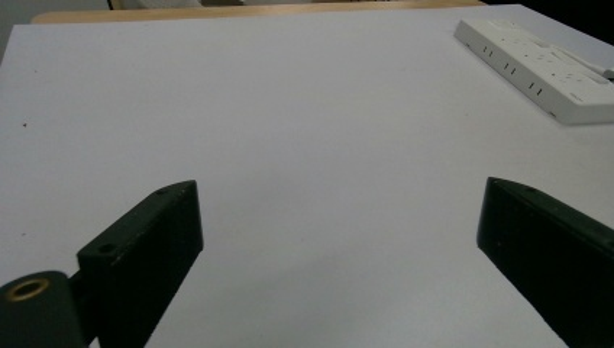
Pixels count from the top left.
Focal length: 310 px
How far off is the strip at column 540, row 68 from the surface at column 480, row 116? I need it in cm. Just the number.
11.6
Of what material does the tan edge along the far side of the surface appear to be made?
The tan edge appears to be made of wood.
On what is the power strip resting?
The power strip is resting on a flat white surface.
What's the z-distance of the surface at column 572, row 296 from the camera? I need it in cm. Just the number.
6.5
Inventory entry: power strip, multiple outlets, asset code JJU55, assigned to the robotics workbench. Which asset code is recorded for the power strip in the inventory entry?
Asset code JJU55
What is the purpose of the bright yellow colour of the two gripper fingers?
The gripper fingers are black, not yellow.
